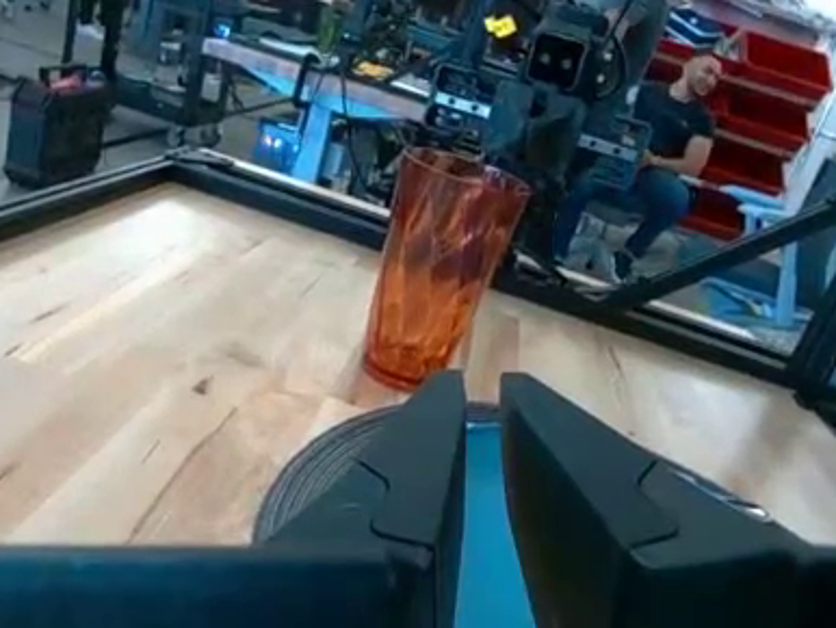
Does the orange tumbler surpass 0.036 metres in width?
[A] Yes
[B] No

A

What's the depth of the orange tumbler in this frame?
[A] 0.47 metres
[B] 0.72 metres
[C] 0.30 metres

A

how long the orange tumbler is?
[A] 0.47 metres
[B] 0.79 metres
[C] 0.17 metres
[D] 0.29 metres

C

